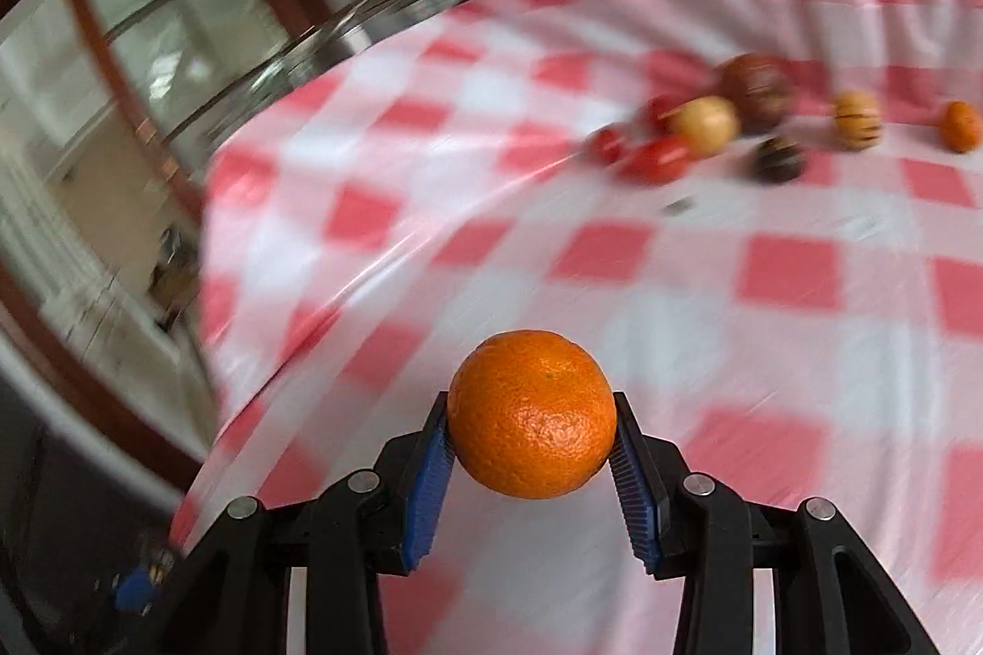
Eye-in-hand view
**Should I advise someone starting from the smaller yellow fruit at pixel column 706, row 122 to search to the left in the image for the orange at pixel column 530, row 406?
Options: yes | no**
yes

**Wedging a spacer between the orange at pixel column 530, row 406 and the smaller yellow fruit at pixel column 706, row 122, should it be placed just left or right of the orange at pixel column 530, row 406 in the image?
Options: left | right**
right

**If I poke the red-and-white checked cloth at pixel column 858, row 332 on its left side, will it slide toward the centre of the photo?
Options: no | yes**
no

